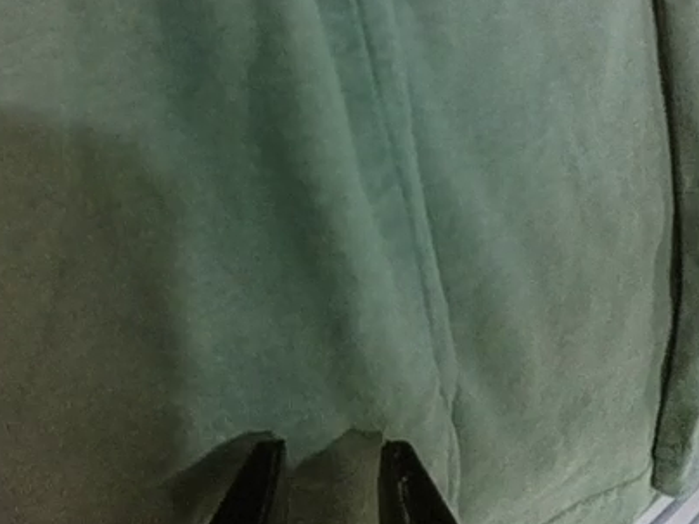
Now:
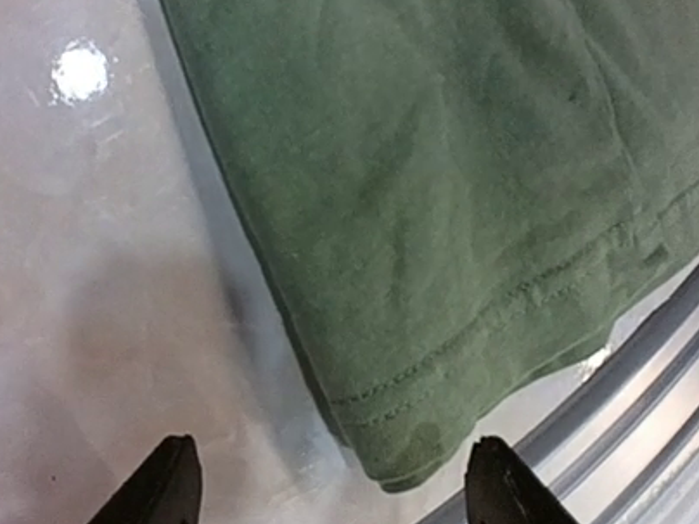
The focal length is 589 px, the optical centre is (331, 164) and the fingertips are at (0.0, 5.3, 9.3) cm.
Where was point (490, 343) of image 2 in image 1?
out of view
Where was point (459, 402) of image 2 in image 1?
out of view
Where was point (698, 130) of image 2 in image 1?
[579, 466]
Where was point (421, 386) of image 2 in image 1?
out of view
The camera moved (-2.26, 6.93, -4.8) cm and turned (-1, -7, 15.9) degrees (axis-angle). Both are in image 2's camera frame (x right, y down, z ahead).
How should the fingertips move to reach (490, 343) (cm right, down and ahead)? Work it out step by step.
In image 1: out of view, so can't triangulate
Depth by eye ≈ 13.2 cm
Right of the camera ≈ 3.8 cm
Down from the camera ≈ 4.2 cm
Offset = (right, down, depth) - fingertips = (3.8, 4.2, 13.2) - (0.0, 5.3, 9.3) = (3.8, -1.1, 3.9) cm
If I closed now, would that point be between the fingertips? no
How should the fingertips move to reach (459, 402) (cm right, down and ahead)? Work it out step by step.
In image 1: out of view, so can't triangulate
Depth by eye ≈ 12.1 cm
Right of the camera ≈ 2.8 cm
Down from the camera ≈ 5.3 cm
Offset = (right, down, depth) - fingertips = (2.8, 5.3, 12.1) - (0.0, 5.3, 9.3) = (2.8, 0.0, 2.8) cm
If I closed now, would that point be between the fingertips? no
